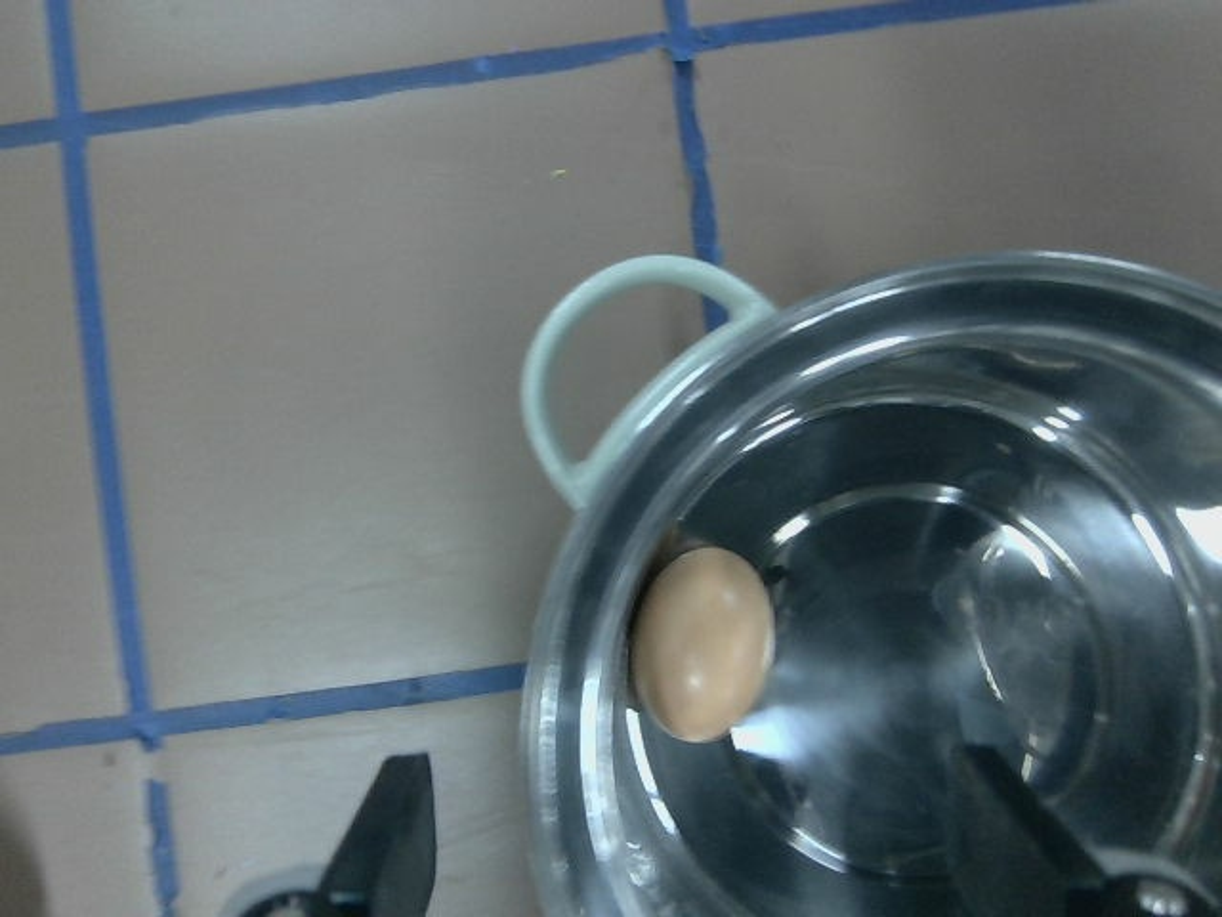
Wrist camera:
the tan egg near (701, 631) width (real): 5 cm
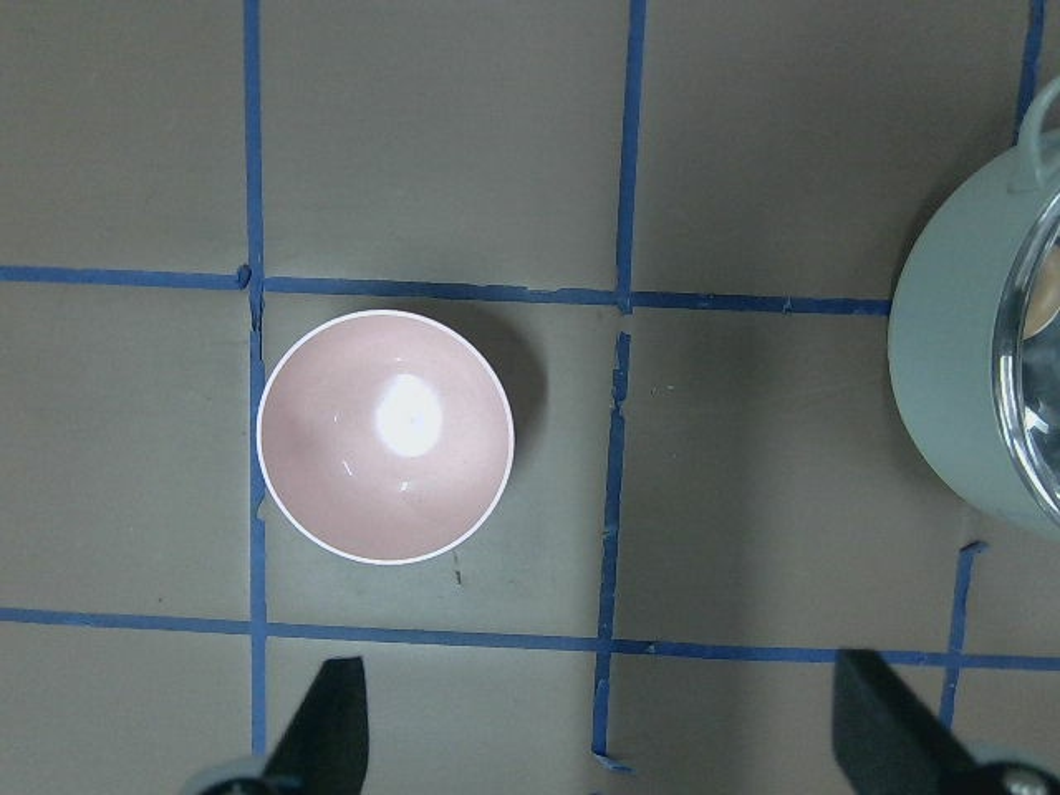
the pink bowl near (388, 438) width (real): 15 cm
